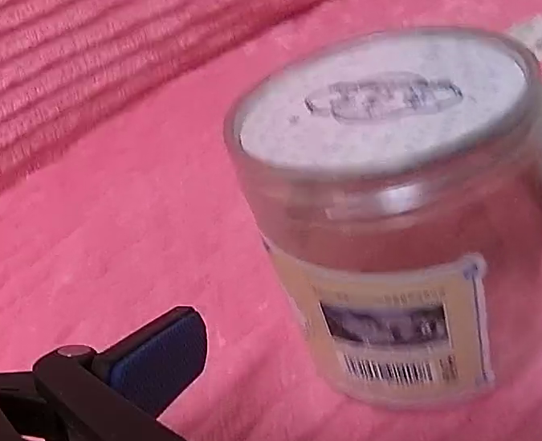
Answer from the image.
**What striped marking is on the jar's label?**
A barcode

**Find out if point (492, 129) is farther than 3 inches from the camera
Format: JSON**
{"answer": true}

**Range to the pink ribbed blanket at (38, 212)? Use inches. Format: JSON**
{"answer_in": 14.3}

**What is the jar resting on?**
It is resting on a soft pink fabric surface.

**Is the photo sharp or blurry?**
Somewhat blurry

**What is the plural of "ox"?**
Oxen

